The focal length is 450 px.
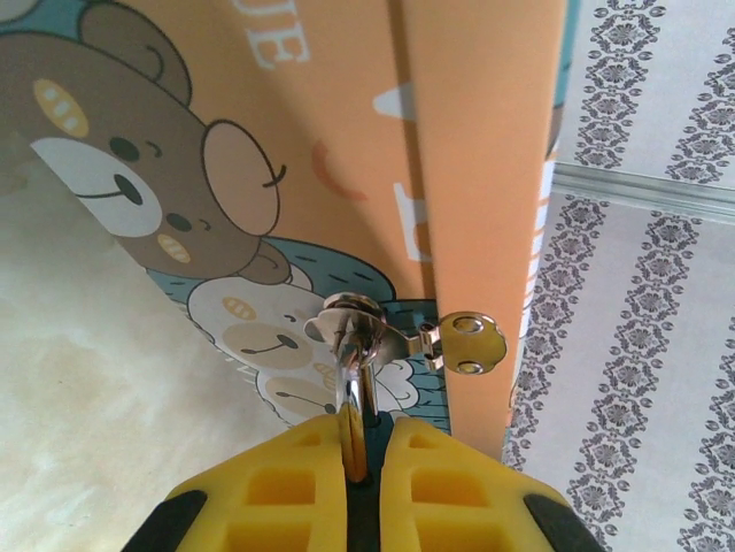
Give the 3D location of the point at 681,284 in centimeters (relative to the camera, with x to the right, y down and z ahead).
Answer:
(48.7, 0.7, 67.6)

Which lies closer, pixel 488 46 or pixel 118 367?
pixel 488 46

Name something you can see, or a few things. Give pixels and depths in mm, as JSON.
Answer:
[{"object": "padlock", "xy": [357, 391], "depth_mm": 75}, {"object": "hasp", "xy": [471, 343], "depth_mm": 80}]

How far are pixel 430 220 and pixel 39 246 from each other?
10.0 centimetres

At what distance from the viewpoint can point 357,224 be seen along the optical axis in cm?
6.9

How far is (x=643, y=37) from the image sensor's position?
20.43 inches

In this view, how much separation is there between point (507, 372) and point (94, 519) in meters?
0.143

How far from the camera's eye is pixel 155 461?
163 millimetres

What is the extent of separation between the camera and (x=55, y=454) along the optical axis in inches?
5.04

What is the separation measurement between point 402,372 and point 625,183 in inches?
30.97

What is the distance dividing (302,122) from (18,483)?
131 mm

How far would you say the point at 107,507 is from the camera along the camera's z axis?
0.150 m

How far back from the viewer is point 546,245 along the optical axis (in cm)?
76.9

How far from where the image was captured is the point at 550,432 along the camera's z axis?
2.173ft

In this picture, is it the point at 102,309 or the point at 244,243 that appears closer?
the point at 244,243

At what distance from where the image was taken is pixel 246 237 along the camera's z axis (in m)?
0.081

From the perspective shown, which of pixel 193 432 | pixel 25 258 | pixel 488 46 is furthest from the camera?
pixel 193 432

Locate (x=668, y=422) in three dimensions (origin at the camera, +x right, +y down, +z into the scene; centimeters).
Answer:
(42.8, 19.7, 61.8)
